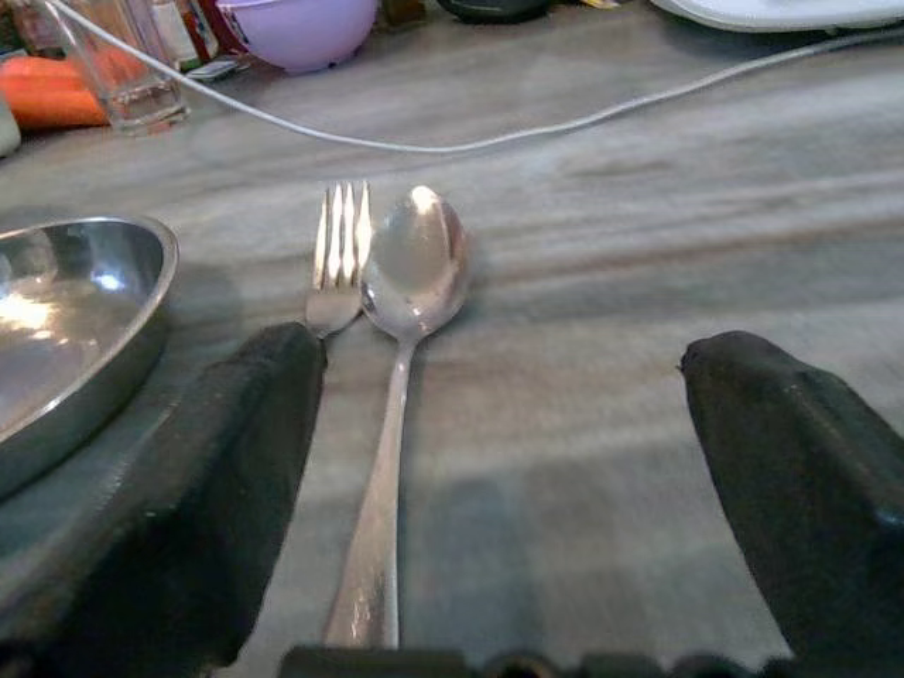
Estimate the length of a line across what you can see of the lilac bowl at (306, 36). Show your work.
Real size ≈ 10.7 cm
Edges: (238, 36), (366, 36)
Size in the image = 366 - 238 = 128 px
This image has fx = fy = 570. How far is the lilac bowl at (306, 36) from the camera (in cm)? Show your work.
Distance = focal length × real size / size in the image = 570 × 10.7 / 128 = 47.6 cm
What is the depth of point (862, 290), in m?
0.173
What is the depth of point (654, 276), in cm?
19.6
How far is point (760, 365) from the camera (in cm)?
8.2
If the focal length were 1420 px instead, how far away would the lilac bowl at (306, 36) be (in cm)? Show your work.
Distance = focal length × real size / size in the image = 1420 × 10.7 / 128 = 118.7 cm
